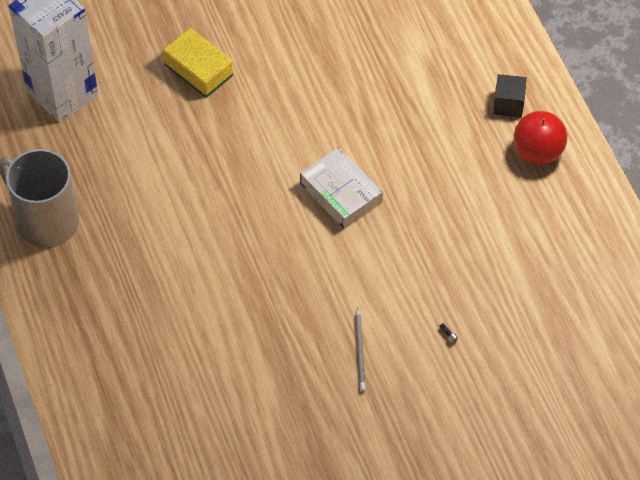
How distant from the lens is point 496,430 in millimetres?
2468

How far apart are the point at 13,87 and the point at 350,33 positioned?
48.9cm

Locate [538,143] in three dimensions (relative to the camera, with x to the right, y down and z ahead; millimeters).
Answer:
(297, -131, 2629)

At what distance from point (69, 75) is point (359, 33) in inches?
17.04

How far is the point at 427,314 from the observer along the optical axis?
255.6cm

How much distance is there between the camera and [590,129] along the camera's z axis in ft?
8.897

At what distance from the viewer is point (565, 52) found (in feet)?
11.930

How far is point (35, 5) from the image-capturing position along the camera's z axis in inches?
101.20

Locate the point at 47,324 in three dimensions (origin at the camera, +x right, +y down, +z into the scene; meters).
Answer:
(-0.358, 0.111, 2.544)

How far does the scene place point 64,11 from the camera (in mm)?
2566

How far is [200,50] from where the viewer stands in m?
2.734

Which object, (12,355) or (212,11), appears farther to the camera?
(212,11)

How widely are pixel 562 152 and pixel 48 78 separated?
709mm

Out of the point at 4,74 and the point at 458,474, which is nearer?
the point at 458,474

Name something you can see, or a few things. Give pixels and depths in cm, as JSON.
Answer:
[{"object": "box", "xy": [341, 187], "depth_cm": 262.6}, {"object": "block", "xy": [509, 95], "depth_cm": 269.1}]

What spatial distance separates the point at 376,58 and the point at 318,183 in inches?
9.77

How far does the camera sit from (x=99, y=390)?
2.494 meters

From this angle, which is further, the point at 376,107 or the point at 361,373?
the point at 376,107
